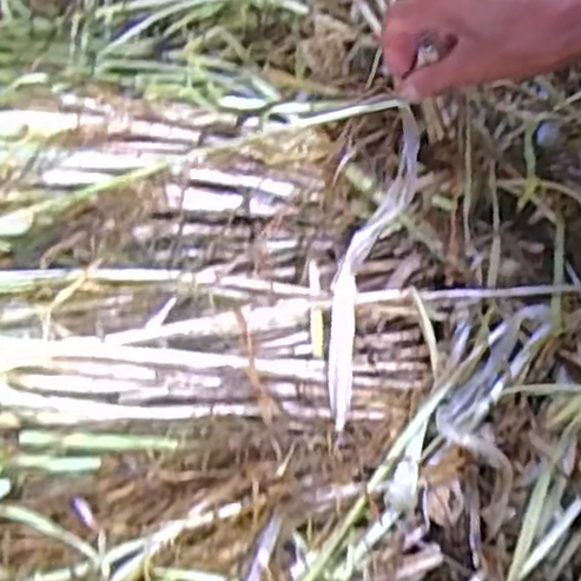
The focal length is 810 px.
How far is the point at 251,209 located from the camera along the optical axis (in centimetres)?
52.8

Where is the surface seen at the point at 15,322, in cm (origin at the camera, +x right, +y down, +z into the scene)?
(-16.6, 1.9, 51.8)

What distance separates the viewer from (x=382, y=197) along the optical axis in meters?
0.51

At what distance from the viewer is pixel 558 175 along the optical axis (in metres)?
0.56

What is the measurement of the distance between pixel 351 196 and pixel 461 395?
145mm

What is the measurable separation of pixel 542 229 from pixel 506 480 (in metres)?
0.17

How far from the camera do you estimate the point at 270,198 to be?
1.732ft

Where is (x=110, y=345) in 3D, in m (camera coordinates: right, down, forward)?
(-0.104, 0.032, 0.493)

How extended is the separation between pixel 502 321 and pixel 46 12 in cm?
45.8

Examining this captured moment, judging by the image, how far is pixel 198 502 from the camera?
0.47 meters

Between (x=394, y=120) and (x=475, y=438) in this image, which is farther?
(x=394, y=120)

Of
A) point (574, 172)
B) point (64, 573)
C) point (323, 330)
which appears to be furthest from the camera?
point (574, 172)

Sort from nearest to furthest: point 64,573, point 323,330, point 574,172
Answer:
point 64,573 → point 323,330 → point 574,172

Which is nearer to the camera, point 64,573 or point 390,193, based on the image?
point 64,573

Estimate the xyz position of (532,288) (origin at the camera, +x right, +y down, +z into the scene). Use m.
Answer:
(0.154, -0.002, 0.506)

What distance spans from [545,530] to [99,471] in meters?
0.26

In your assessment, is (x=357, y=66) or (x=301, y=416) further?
(x=357, y=66)

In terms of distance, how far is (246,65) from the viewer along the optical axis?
22.85 inches

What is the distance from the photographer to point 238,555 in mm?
454

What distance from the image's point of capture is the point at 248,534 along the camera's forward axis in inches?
17.98

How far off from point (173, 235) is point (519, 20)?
0.814 feet

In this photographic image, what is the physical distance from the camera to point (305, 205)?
528mm

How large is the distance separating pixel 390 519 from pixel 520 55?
0.27 m
